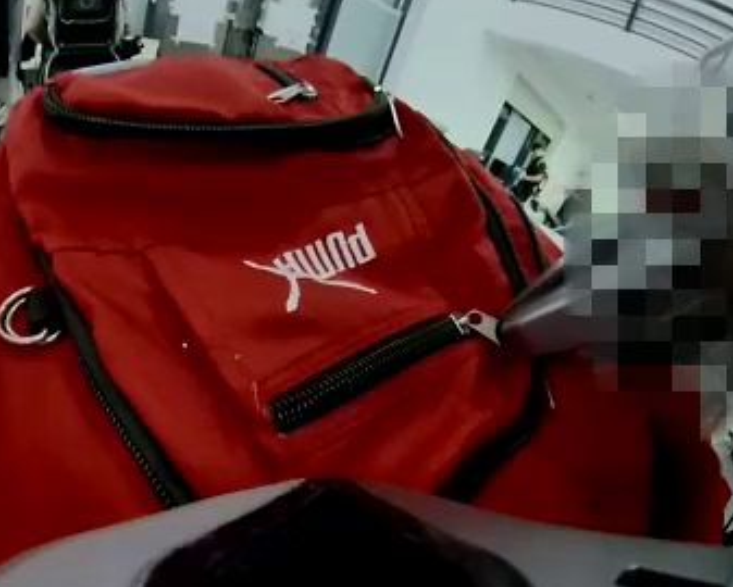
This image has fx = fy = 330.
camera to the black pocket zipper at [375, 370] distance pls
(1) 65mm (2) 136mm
2

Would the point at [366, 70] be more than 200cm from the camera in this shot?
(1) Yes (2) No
1

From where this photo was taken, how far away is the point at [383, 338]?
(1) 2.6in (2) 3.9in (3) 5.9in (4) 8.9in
3

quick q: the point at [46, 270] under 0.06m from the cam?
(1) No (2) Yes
1

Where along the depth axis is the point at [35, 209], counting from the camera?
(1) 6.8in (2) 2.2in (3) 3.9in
3

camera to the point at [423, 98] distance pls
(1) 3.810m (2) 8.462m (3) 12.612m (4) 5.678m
1

